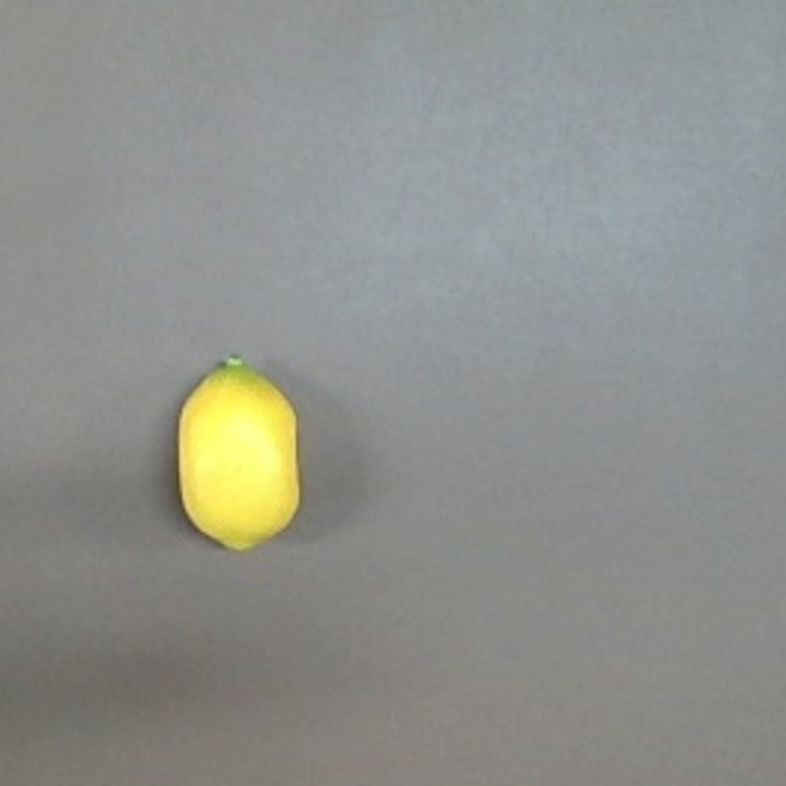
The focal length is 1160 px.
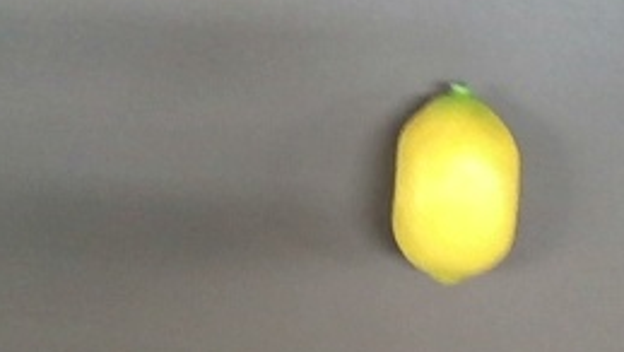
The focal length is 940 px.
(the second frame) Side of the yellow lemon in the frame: right.
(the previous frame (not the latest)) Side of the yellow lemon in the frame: left.
